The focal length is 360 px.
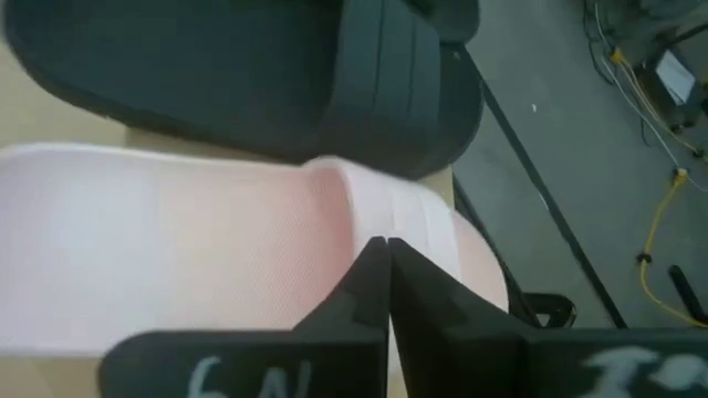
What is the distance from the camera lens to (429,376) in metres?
0.066

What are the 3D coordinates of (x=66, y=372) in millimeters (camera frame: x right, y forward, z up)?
(-202, 252, -123)

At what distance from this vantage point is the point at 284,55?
0.604 ft

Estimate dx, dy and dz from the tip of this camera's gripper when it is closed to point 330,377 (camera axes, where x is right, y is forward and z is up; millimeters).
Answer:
(-13, -73, 0)

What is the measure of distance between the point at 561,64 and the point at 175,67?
2.483 meters

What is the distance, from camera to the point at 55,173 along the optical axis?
132 mm

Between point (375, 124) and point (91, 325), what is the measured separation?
14.1 cm

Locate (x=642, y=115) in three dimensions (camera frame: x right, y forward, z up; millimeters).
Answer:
(1950, 2418, 552)

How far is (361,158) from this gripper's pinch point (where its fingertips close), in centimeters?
9.3

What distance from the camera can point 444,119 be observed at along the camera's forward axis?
0.220 m

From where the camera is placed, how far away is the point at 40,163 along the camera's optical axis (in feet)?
0.424

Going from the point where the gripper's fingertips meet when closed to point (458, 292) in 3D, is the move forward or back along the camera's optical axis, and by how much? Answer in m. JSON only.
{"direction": "back", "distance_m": 0.039}

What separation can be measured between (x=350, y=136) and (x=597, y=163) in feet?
7.882

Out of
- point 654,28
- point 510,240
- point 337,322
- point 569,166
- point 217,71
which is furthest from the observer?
point 654,28

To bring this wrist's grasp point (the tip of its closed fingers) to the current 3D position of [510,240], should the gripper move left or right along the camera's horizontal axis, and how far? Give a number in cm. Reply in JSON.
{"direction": "right", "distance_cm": 72.4}

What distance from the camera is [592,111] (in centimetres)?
218.3

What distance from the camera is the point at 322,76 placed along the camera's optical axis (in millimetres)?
193

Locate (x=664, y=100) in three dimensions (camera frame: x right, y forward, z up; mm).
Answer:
(2121, 2444, 664)

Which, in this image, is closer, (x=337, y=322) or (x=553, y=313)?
(x=337, y=322)

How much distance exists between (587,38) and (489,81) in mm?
1058

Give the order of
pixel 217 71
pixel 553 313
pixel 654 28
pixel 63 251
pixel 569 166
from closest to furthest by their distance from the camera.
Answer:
pixel 63 251 → pixel 217 71 → pixel 553 313 → pixel 569 166 → pixel 654 28

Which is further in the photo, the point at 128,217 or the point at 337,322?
the point at 128,217

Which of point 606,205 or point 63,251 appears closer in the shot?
point 63,251

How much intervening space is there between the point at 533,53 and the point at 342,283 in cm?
236.5

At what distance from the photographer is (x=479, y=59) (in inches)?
72.12

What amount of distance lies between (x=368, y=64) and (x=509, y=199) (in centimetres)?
173.8

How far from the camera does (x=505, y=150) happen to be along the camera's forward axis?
70.42 inches
